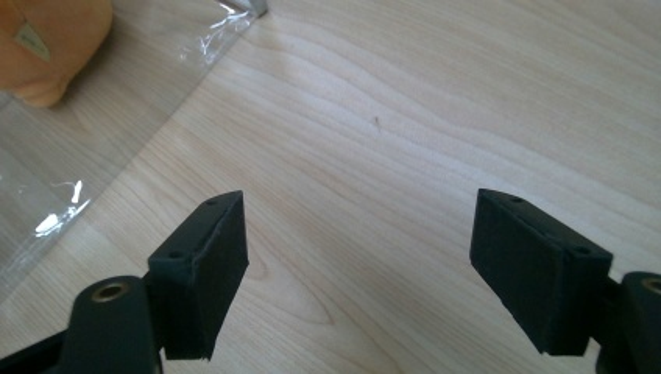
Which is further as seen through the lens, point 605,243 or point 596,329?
point 605,243

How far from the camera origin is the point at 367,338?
0.156 m

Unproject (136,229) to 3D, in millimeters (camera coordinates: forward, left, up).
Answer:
(187, 107, -24)

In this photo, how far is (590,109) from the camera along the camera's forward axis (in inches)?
6.97

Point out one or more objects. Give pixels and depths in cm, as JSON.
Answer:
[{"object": "plush", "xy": [47, 47], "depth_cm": 18.9}]

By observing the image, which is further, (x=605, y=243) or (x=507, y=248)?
(x=605, y=243)

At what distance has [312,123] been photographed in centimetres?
19.4

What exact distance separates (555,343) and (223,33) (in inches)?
9.28

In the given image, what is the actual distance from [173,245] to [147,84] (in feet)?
0.615

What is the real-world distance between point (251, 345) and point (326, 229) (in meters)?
0.066

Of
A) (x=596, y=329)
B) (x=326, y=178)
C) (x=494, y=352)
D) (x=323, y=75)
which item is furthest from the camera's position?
(x=323, y=75)

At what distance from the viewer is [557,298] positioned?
2.70 inches

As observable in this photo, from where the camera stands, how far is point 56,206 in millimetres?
198

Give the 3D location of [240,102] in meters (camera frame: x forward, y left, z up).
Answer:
(0.205, 0.054, 0.051)

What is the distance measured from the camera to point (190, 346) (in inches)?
2.70

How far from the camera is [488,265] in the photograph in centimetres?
9.3

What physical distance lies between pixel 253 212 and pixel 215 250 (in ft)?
0.354

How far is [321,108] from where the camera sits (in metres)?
0.197
